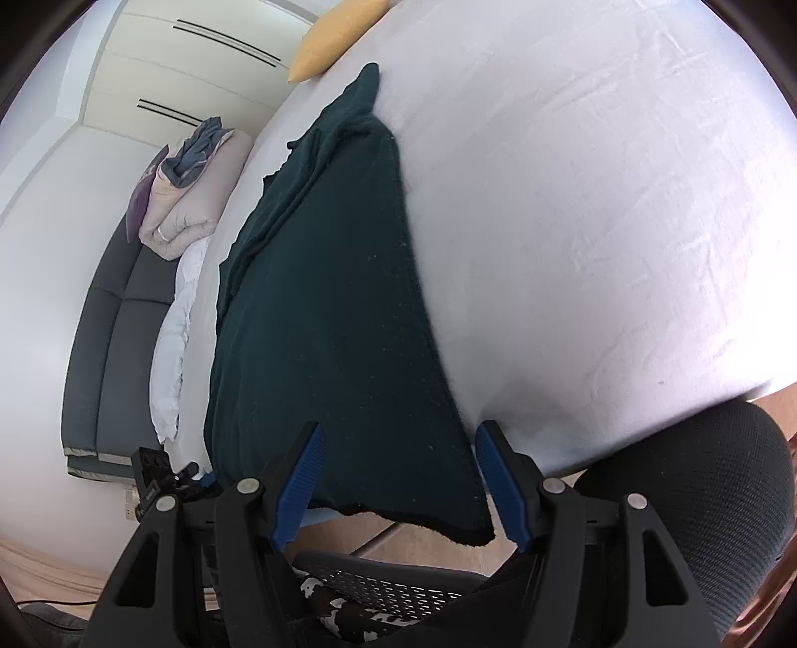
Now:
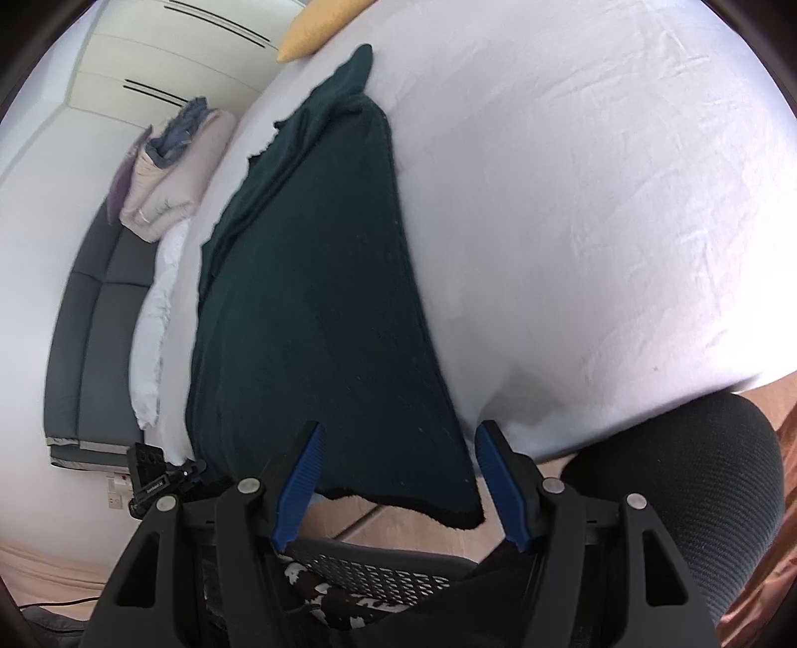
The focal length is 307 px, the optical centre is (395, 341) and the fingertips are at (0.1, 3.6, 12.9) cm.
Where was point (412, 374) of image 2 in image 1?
[422, 390]
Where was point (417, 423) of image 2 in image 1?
[426, 441]
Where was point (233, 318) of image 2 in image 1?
[251, 337]
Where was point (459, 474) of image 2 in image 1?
[468, 491]
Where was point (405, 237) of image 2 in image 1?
[413, 258]
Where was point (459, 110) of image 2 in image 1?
[462, 128]
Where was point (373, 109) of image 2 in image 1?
[381, 130]
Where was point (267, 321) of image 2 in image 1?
[284, 341]
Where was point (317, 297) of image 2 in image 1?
[331, 317]
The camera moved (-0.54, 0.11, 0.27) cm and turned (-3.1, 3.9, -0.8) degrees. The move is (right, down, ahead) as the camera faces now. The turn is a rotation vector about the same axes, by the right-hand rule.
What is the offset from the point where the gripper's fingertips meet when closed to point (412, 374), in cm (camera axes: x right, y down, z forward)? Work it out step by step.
In image 1: (422, 390)
Lens distortion: small
With the camera's turn undone = (422, 390) rotated by (3.1, -3.9, 0.8) degrees = (400, 373)
Parallax in x = 400 - 412 = -12 px
Pixels from centre = 400 - 395 = 5 px
Depth = (focal length × move right - pixels from centre × move ahead) / parallax = (307 × (-0.54) - 5 × 0.27) / (-12) = (-165.78 - 1.35) / (-12) = -167.13 / (-12) = 13.9 cm
Right of the camera = (x - centre x) × depth / focal length = (412 - 395) × 13.9 / 307 = 0.8 cm
Down from the camera = (y - centre y) × depth / focal length = (374 - 341) × 13.9 / 307 = 1.5 cm
Offset = (right, down, depth) - fingertips = (0.8, 1.5, 13.9) - (0.1, 3.6, 12.9) = (0.7, -2.1, 1.0) cm
Is that point where the fingertips would close? no
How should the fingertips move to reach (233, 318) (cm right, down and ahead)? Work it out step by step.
In image 1: (251, 337)
Lens distortion: too large to triangulate
Depth ≈ 28.7 cm
Right of the camera ≈ -16.9 cm
Down from the camera ≈ -2.4 cm
Offset = (right, down, depth) - fingertips = (-16.9, -2.4, 28.7) - (0.1, 3.6, 12.9) = (-17.0, -6.0, 15.8) cm
Is that point where the fingertips would close? no
